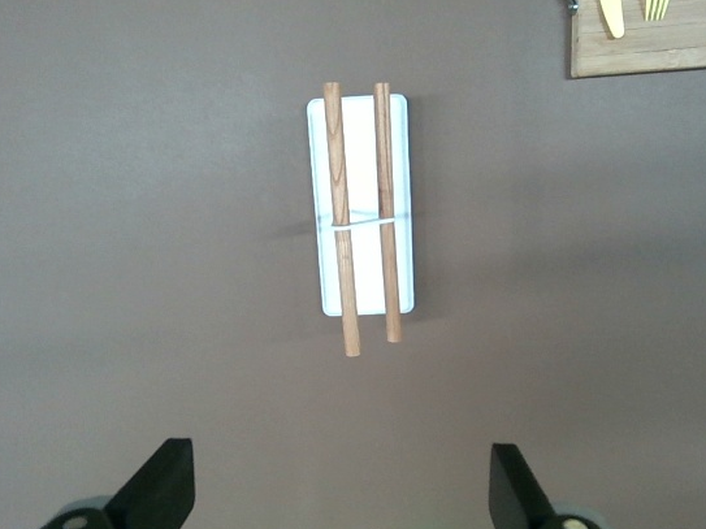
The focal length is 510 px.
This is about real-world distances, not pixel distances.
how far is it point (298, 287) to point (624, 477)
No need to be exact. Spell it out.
Nineteen inches

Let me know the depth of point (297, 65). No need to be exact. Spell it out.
Twenty-one inches

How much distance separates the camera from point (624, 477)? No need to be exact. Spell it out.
Twenty-five inches

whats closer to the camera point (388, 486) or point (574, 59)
Point (574, 59)

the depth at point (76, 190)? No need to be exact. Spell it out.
Twenty-three inches

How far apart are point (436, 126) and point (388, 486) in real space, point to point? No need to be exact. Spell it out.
Eighteen inches

